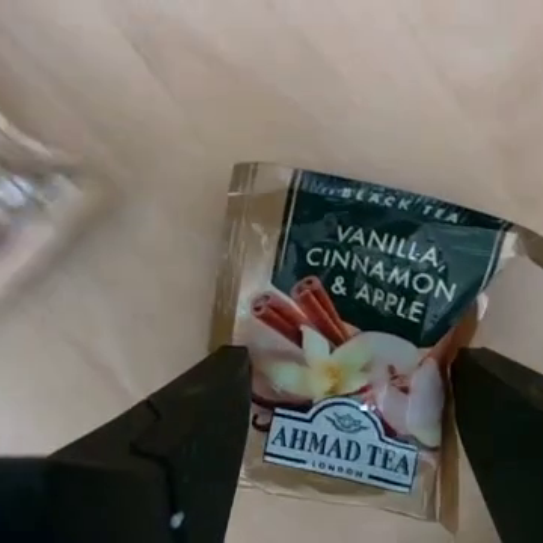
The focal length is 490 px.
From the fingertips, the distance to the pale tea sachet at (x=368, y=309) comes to 2.1 centimeters.
